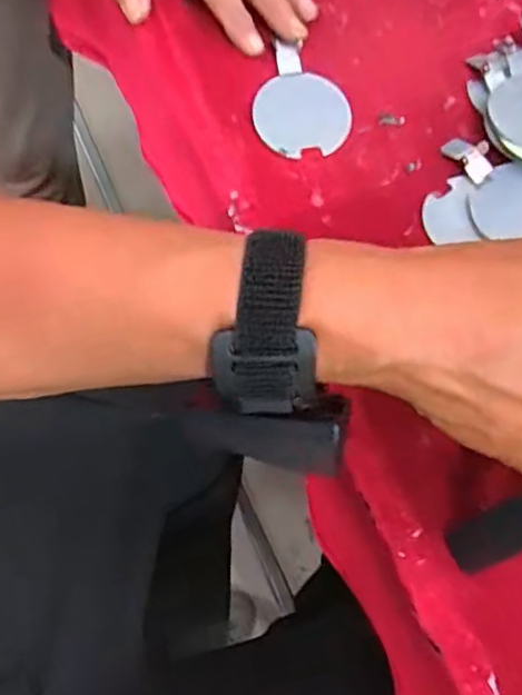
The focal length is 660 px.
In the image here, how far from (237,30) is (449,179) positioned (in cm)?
14.5

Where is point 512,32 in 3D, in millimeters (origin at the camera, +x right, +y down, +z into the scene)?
(147, -184, 425)

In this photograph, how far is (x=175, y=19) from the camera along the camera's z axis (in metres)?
0.400

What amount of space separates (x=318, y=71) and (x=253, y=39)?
0.136 ft

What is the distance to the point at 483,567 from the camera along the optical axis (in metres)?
0.297

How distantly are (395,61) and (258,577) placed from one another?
73.8cm

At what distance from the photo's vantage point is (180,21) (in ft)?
1.312

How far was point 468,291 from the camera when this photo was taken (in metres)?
0.226

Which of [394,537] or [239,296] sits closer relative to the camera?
[239,296]

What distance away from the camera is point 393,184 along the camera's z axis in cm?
37.9

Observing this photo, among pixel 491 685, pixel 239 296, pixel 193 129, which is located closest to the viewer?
pixel 239 296

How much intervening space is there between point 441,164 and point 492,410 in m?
0.203

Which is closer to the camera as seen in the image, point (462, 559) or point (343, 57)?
point (462, 559)

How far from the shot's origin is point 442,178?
0.383 meters

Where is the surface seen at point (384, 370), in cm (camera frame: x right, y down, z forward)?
(4.0, 0.9, 22.2)

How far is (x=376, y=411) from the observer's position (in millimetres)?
328

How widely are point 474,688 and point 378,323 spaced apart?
0.181 m

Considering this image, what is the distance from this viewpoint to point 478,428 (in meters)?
0.231

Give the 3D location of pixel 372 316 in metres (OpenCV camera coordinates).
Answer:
(0.036, -0.009, 0.221)

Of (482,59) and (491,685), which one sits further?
(482,59)

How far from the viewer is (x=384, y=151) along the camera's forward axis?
0.386 m

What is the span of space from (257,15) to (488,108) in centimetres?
13.9

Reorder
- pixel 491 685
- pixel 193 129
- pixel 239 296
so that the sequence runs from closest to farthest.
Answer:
pixel 239 296
pixel 491 685
pixel 193 129
